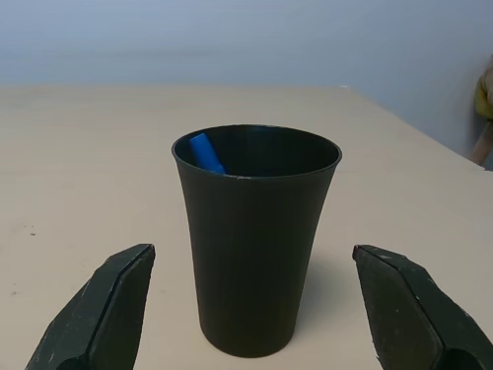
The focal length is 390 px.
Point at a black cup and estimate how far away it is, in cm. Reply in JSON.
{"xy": [252, 215], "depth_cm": 17.1}
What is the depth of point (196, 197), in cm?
17.9
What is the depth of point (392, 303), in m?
0.099
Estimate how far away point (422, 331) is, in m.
0.085
